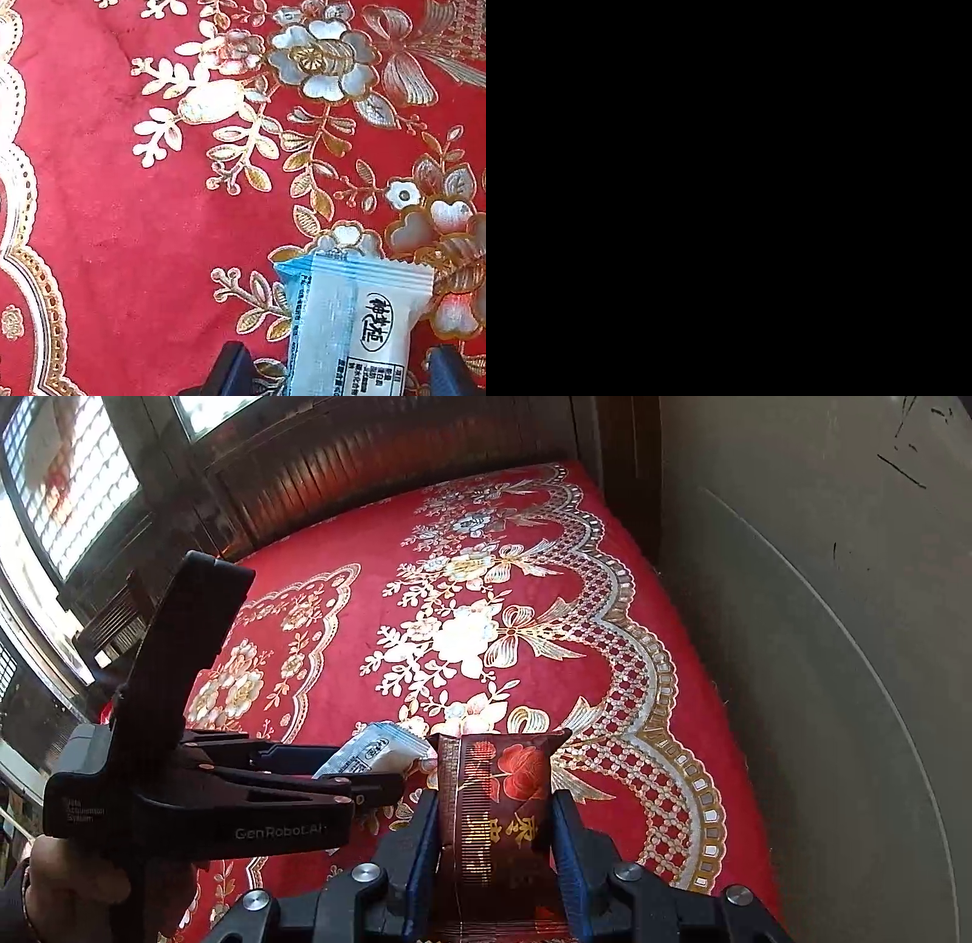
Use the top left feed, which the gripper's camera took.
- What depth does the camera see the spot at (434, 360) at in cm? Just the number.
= 10.0
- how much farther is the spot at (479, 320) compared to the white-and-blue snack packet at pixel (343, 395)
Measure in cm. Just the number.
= 3.0
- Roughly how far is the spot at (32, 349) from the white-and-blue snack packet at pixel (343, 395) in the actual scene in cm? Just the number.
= 10.7
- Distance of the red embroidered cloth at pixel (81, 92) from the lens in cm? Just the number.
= 17.6
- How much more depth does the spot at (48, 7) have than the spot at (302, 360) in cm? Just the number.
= 10.3
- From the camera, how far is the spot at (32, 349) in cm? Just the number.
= 13.1
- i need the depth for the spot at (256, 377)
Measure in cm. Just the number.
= 12.5
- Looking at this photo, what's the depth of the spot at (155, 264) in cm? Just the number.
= 14.2
